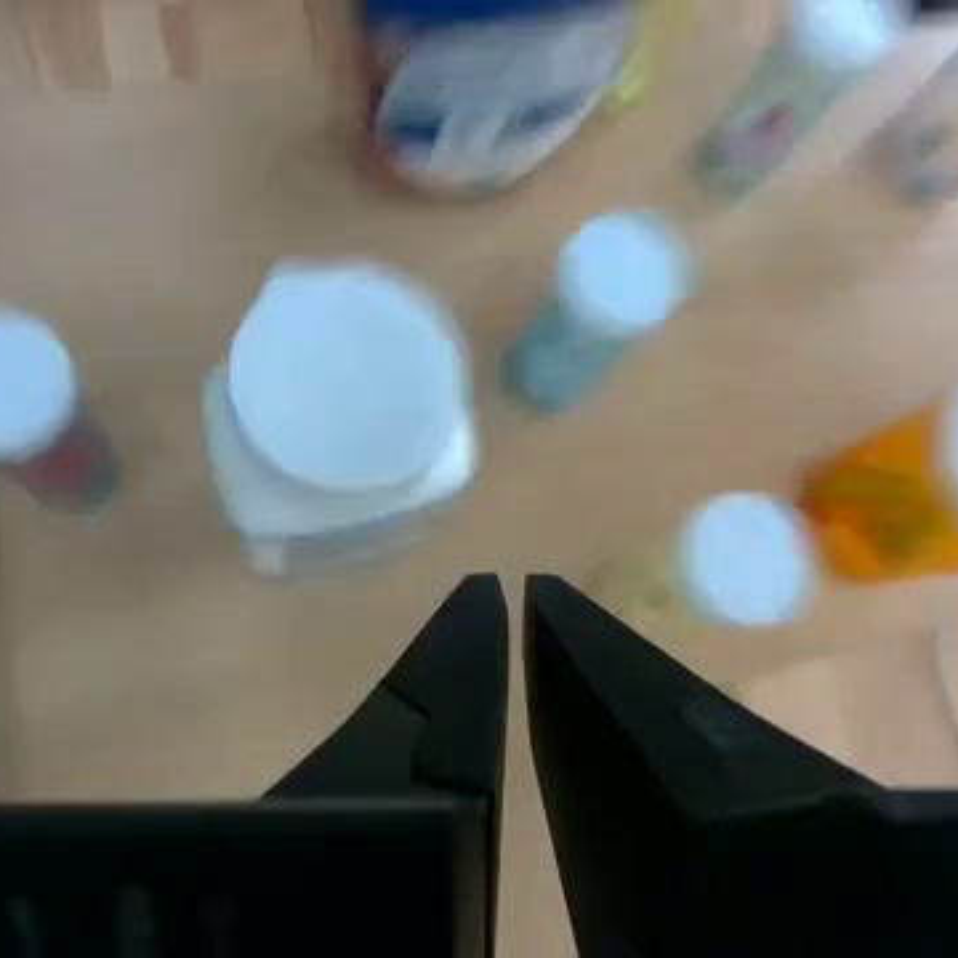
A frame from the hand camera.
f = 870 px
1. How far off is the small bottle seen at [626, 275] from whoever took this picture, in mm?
I'd say 180 millimetres.
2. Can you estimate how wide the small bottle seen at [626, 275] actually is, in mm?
About 22 millimetres, judging by the image.
